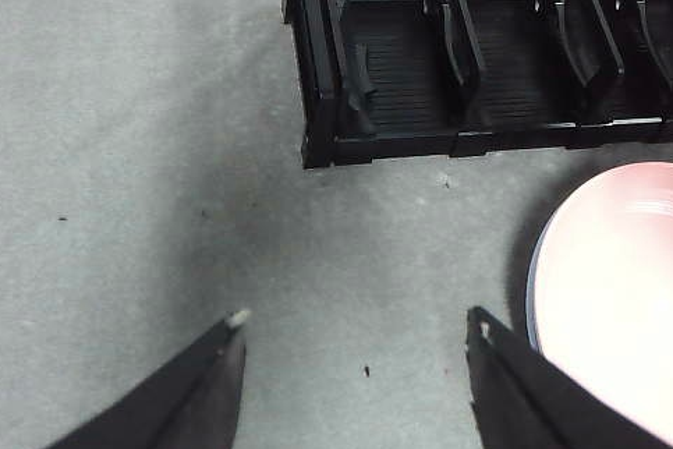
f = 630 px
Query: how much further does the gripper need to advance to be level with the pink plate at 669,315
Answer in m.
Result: It's 0.21m.
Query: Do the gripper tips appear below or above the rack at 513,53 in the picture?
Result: In the picture, the gripper tips are below the rack at 513,53.
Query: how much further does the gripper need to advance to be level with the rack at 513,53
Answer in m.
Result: It's 0.32m.
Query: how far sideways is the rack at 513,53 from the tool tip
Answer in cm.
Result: 10cm right.
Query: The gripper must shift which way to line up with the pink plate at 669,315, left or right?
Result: Right.
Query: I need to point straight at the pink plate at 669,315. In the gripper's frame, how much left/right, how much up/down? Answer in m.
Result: It's 0.18m right and 0.13m down in the gripper's frame.
